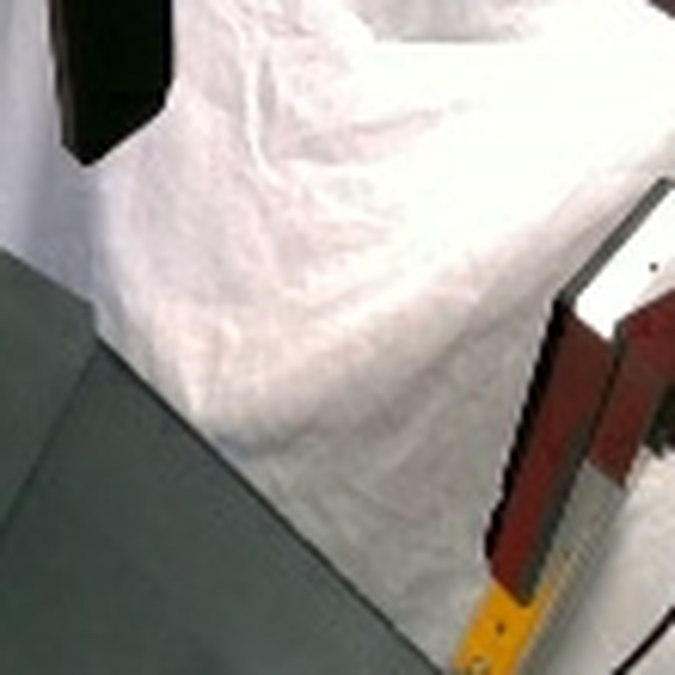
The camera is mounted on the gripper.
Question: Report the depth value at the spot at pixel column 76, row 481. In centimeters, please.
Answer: Roughly 58.0 centimeters.

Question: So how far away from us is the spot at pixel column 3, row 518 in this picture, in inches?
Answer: Roughly 21.8 inches from the viewpoint.

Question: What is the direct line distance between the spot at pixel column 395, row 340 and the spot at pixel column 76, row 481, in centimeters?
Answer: Looks like 22.0 centimeters.

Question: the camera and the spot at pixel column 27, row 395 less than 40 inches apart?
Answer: yes

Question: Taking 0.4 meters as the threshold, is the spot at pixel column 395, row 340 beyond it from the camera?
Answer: yes

